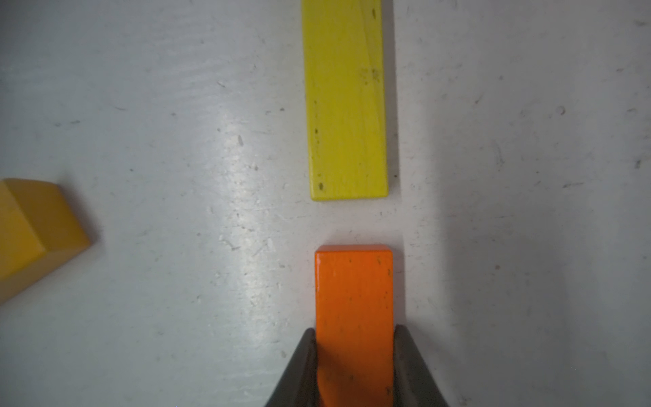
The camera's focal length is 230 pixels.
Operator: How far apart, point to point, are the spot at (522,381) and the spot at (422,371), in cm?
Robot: Approximately 6.1 centimeters.
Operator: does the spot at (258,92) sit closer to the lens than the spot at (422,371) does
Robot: no
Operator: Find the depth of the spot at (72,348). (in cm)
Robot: Roughly 9.4 centimeters.
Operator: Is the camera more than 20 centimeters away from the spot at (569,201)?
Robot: no
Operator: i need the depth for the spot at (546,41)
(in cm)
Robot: I'd say 9.4 centimeters.
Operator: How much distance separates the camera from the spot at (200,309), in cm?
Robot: About 9.5 centimeters from the camera.
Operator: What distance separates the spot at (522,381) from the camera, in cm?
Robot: 9.5 centimeters or so.
